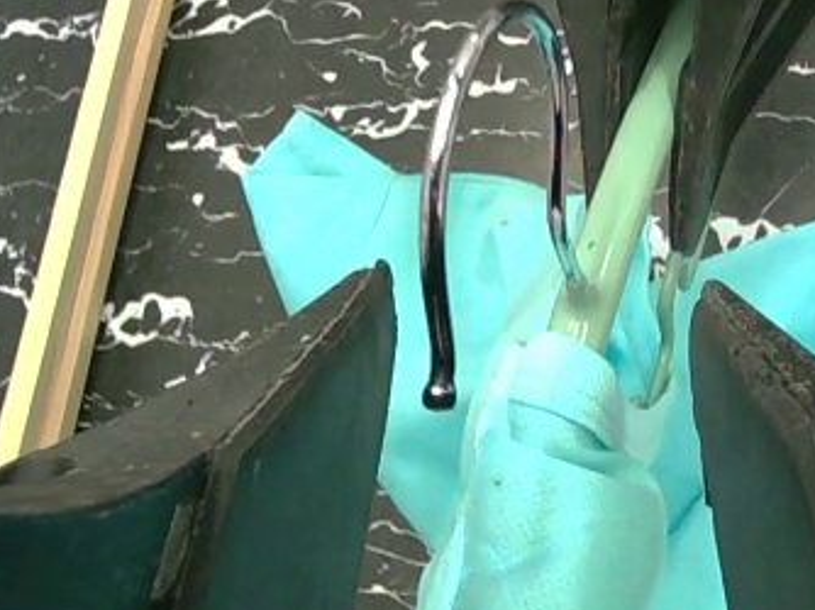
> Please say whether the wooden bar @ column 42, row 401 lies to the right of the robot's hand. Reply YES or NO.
NO.
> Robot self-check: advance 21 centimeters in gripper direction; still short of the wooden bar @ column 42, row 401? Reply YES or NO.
NO.
